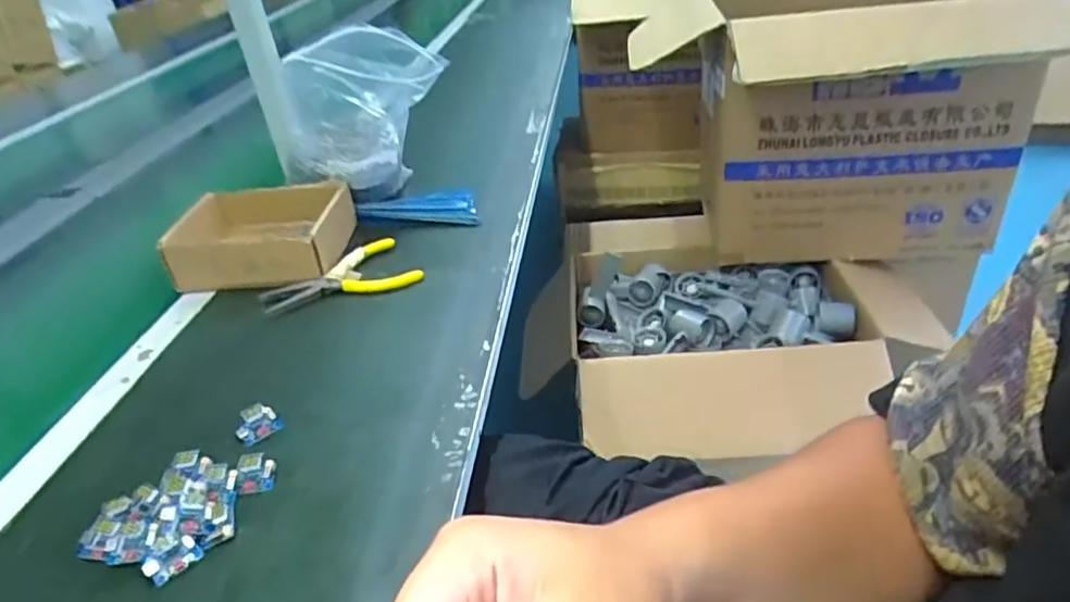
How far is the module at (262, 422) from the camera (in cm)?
50.3
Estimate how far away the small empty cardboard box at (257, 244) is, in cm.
72.3
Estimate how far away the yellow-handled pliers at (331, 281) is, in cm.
68.3
